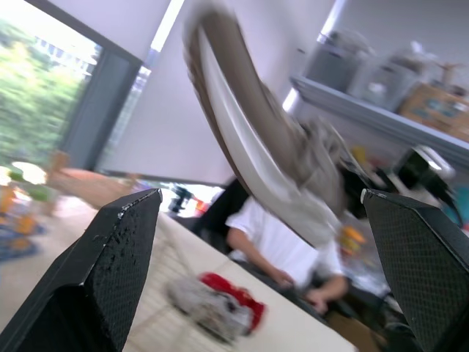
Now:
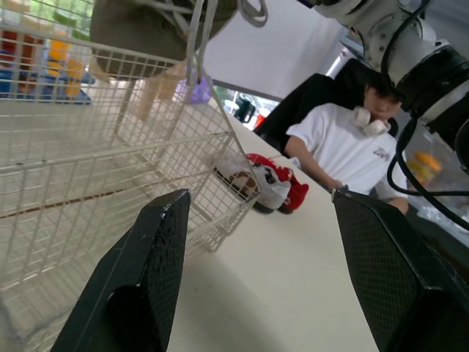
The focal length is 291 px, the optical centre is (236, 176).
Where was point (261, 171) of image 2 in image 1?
[220, 299]
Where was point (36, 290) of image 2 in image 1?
out of view
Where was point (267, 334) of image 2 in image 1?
out of view
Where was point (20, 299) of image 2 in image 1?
out of view
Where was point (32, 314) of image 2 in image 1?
out of view
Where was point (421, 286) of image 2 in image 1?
on the gripper
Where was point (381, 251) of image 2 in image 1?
on the gripper
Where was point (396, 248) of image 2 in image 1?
on the gripper
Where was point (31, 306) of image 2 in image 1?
out of view
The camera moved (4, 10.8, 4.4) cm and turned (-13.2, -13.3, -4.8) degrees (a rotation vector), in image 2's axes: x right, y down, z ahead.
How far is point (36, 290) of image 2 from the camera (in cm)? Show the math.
Match in image 1: out of view, so can't triangulate
Depth by eye: about 21.1 cm
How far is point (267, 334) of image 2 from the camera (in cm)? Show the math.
Match in image 1: out of view, so can't triangulate
Depth by eye: about 29.9 cm
